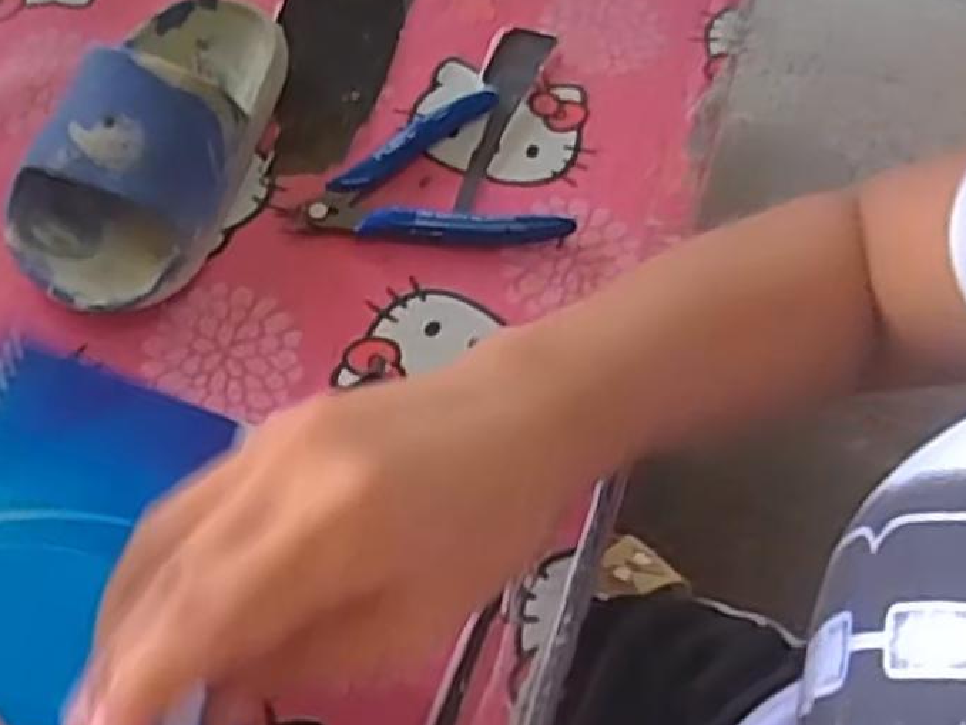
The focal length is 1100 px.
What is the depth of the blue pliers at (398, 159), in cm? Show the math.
Edges: (289, 216), (573, 218)
Actual size parallel to the image plane ≈ 12.4 cm
Apparent size = sqrt((573 - 289)^2 + (218 - 216)^2) = 284 px
Distance from the camera = focal length * actual size / apparent size = 1100 * 12.4 / 284 = 48.0 cm
